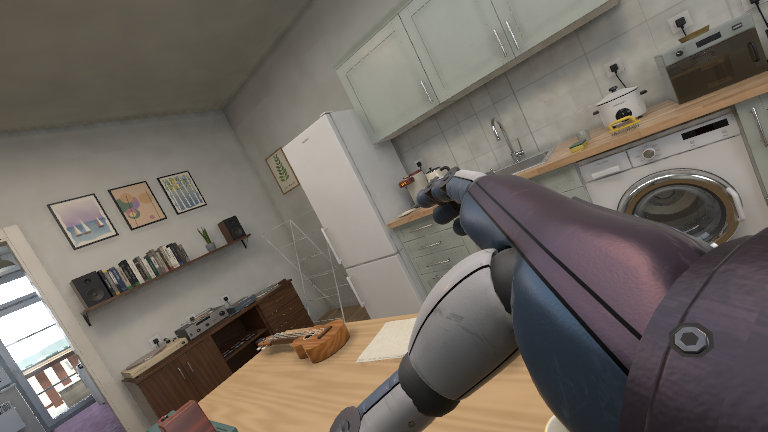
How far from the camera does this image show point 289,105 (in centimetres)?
343.5

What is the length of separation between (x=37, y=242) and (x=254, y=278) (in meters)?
1.788

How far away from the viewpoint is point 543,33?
1791 millimetres

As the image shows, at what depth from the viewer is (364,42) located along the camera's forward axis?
7.777 ft

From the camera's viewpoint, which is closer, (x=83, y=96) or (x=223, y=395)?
(x=223, y=395)

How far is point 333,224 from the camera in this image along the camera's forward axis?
2.723 metres

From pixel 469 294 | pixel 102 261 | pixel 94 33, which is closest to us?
pixel 469 294

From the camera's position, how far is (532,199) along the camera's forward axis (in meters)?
0.083

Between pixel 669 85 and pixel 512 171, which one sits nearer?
pixel 669 85

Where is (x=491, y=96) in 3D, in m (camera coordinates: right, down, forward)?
(0.779, -0.866, 2.352)

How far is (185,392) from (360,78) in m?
2.824

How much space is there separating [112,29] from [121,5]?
0.755 feet

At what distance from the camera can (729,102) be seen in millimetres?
1311

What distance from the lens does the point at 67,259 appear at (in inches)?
104.44

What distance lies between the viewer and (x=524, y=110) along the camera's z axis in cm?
227.1

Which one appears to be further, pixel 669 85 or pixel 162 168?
pixel 162 168

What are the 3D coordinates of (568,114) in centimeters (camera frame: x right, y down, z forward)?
(121.7, -67.0, 214.1)

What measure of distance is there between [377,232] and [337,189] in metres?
0.466

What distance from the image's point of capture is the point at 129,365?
8.664ft

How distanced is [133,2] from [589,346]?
9.490 feet

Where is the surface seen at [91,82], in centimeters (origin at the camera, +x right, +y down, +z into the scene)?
(-228.0, -104.0, 253.0)

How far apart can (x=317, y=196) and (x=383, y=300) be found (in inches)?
40.60

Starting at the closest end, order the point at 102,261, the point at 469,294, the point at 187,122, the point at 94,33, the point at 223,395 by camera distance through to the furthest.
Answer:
1. the point at 469,294
2. the point at 223,395
3. the point at 94,33
4. the point at 102,261
5. the point at 187,122
